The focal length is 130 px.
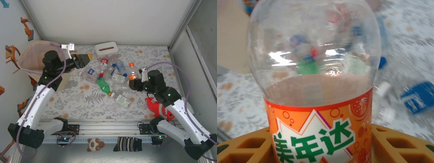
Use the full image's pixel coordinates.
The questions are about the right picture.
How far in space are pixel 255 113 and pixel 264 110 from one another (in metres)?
0.039

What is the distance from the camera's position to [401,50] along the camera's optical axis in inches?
13.94

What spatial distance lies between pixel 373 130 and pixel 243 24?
470 millimetres

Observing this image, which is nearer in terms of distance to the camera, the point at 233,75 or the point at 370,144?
the point at 370,144

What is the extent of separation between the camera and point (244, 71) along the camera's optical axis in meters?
0.515

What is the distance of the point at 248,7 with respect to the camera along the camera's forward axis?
73.9 cm

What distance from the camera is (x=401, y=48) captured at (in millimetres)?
356

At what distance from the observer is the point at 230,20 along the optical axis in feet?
1.205

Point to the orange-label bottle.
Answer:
(319, 102)

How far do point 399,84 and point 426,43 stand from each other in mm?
130

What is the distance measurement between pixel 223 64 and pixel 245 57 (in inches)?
2.58

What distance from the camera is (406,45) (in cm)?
35.5

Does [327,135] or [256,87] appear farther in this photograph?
[256,87]

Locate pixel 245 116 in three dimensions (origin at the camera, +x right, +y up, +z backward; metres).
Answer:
(-0.282, -0.123, -0.466)

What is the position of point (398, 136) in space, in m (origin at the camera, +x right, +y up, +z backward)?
(0.039, -0.030, -0.071)

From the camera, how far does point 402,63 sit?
1.112 ft

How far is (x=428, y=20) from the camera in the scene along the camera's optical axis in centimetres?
35.9

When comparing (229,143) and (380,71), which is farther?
(380,71)
